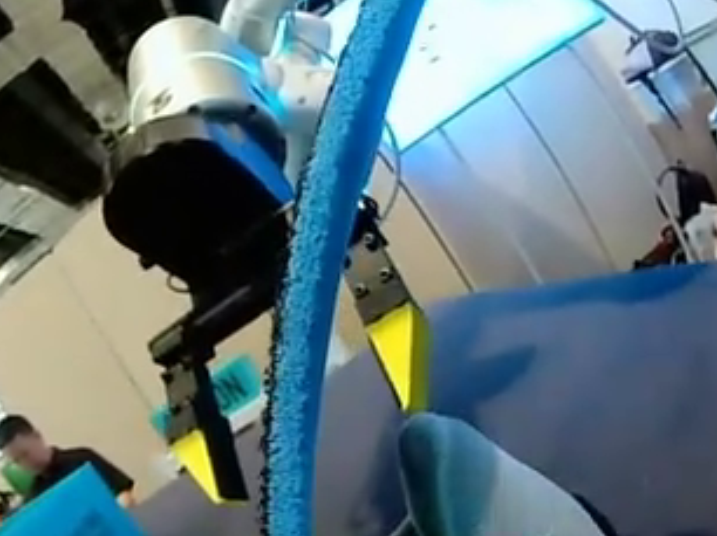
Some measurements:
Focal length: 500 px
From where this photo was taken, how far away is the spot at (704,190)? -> 82.3 inches or so.
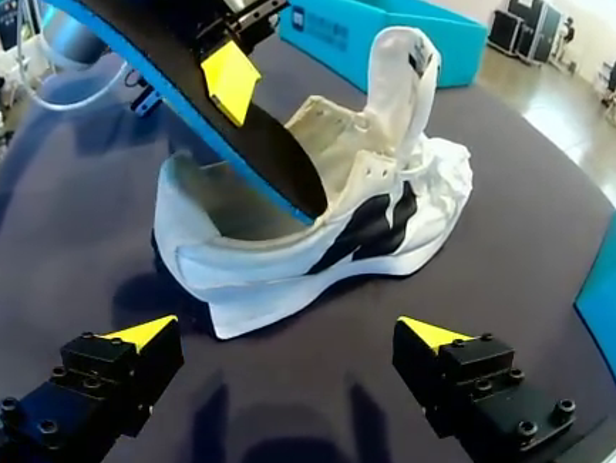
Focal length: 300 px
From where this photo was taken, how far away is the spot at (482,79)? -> 105.7 inches or so.
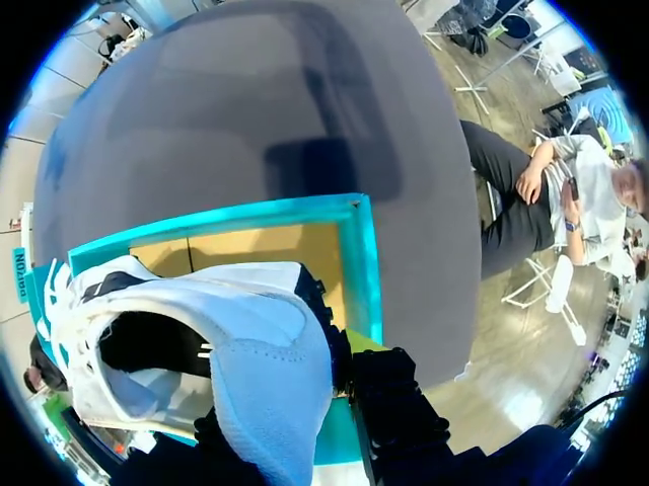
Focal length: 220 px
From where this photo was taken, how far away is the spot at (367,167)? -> 10.7 inches or so.
